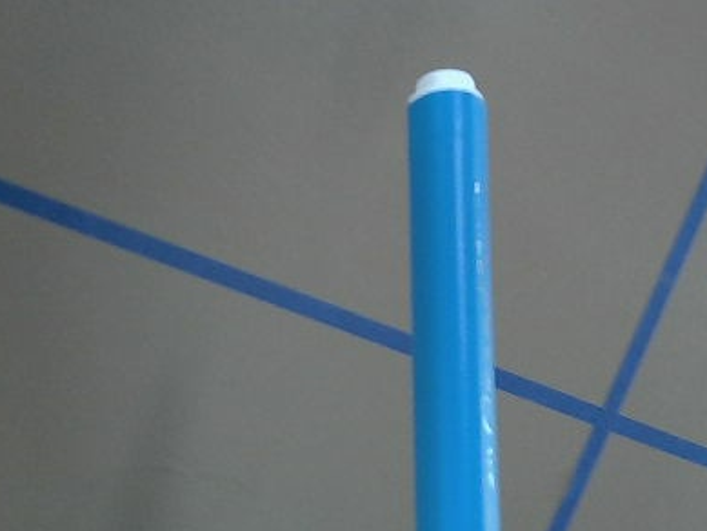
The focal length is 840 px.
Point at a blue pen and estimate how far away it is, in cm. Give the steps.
Position in the image: (457, 488)
Edges: (415, 391), (493, 389)
Span in pixels = √((493 − 415)² + (391 − 389)²) = 78 px
Actual span ≈ 1.4 cm
Distance from the camera = focal length × actual span / span in pixels = 840 × 1.4 / 78 = 15.1 cm
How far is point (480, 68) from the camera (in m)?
0.400
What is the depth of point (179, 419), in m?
0.387
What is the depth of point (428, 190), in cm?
14.8
